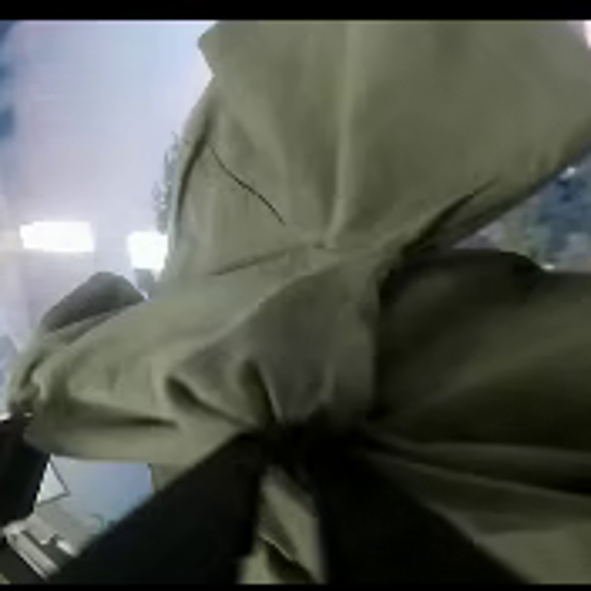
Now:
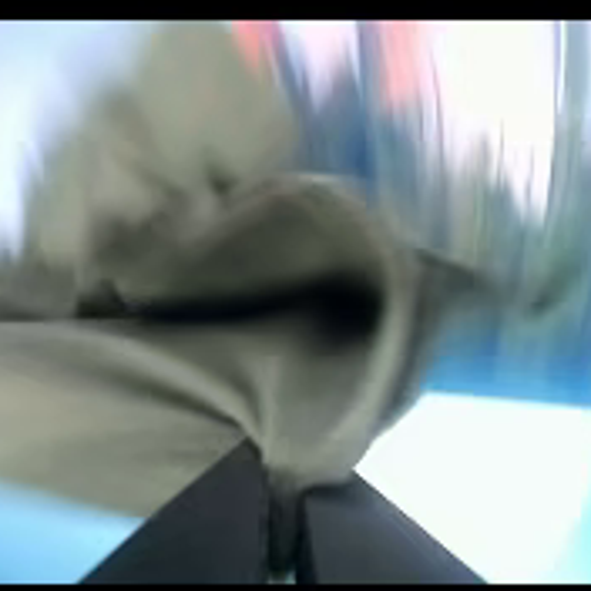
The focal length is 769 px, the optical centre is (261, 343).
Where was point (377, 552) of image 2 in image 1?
on the gripper
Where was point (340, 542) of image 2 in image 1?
on the gripper
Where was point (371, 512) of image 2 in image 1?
on the gripper
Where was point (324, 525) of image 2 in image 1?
on the gripper
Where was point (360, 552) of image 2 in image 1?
on the gripper
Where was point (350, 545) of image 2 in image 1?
on the gripper
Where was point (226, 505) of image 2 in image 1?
on the gripper
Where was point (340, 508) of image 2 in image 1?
on the gripper
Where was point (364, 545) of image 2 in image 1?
on the gripper
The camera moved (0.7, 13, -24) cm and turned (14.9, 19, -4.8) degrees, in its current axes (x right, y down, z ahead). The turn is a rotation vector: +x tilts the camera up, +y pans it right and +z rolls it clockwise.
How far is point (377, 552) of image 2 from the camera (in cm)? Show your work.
In image 1: it moves with the camera, so can't triangulate
Depth ≈ 10.7 cm
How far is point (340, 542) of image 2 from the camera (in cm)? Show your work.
In image 1: it moves with the camera, so can't triangulate
Depth ≈ 11.0 cm
